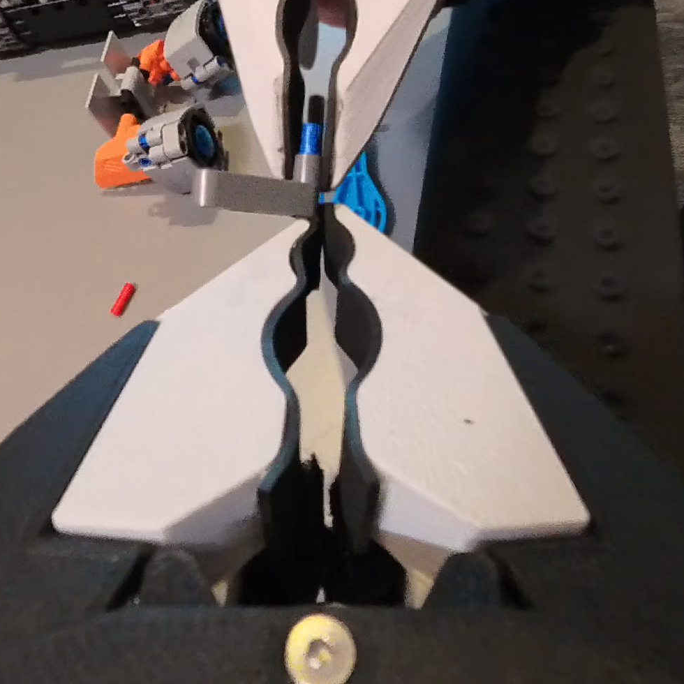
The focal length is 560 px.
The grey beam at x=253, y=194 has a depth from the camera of 12 cm.
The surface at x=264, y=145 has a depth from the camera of 14 cm.
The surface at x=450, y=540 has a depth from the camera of 7 cm.
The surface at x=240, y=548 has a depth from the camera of 8 cm.
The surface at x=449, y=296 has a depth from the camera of 10 cm.
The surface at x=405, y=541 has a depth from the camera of 7 cm.
